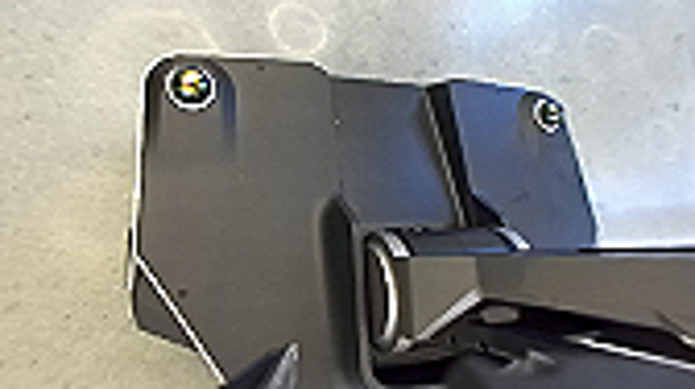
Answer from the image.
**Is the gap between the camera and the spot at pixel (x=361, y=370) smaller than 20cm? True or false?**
false

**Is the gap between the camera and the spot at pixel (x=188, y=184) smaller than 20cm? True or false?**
false

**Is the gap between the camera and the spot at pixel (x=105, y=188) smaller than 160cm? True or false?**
true

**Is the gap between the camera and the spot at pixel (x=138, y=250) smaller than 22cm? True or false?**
false

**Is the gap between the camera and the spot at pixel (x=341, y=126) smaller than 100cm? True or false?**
true

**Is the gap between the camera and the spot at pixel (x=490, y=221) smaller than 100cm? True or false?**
true

